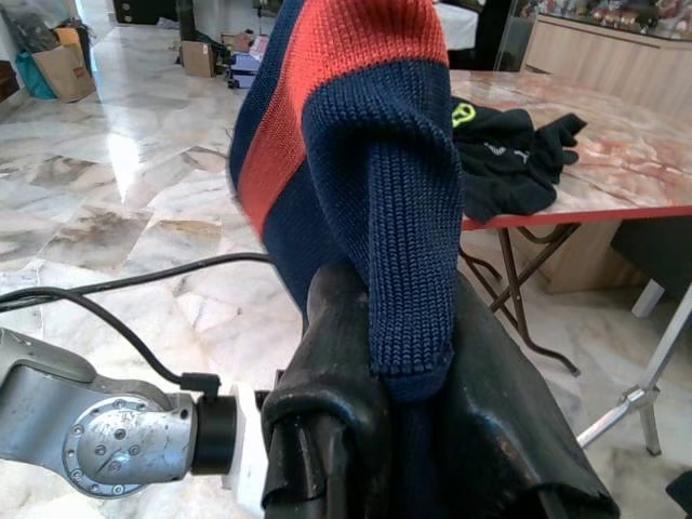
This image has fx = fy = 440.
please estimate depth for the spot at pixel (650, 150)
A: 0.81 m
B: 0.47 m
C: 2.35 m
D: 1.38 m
A: 0.81 m
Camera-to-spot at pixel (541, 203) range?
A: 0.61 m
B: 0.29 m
A: 0.61 m
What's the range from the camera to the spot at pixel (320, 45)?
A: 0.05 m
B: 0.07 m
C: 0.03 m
B: 0.07 m
